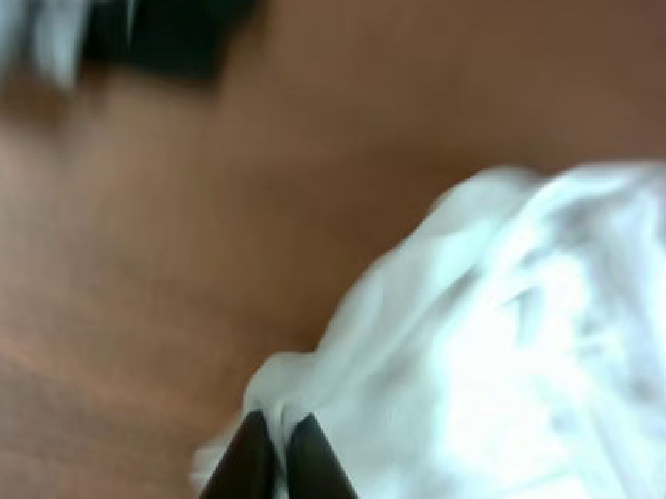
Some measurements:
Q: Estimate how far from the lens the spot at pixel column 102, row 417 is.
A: The range from the camera to the spot at pixel column 102, row 417 is 0.185m.
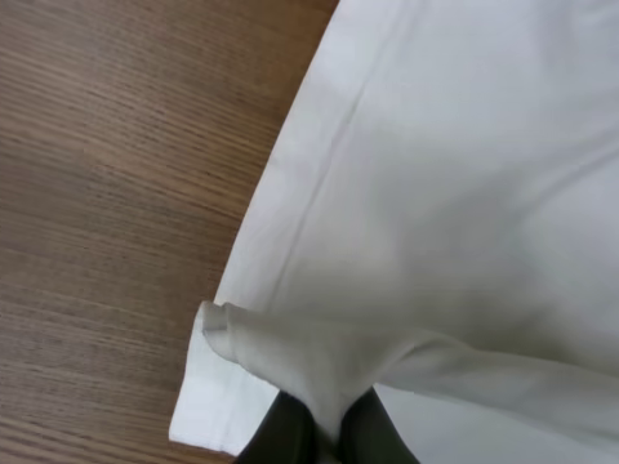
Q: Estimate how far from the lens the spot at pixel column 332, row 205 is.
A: The range from the camera to the spot at pixel column 332, row 205 is 0.196m.
